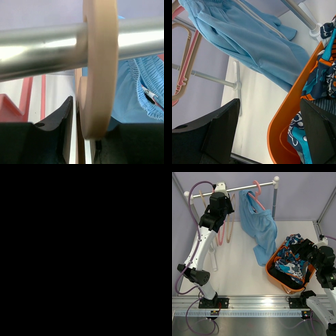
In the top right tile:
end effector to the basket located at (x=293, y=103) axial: 100 millimetres
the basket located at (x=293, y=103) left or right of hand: right
